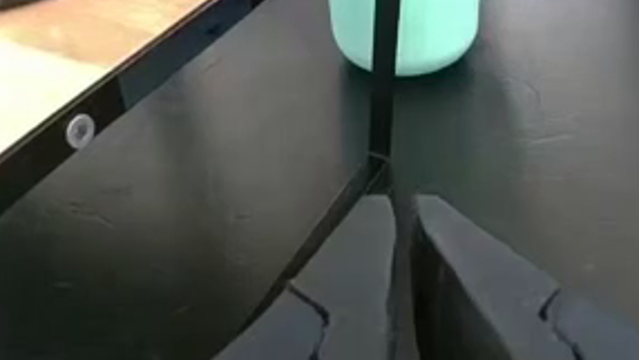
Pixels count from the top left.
(1) Find the depth of pixel (597,224).
Solution: 317 millimetres.
(2) Pixel (304,200) to pixel (215,264), how far?
Solution: 54 millimetres.
(3) If I'm looking through this camera, how far away is pixel (141,173)?
Solution: 377 millimetres.
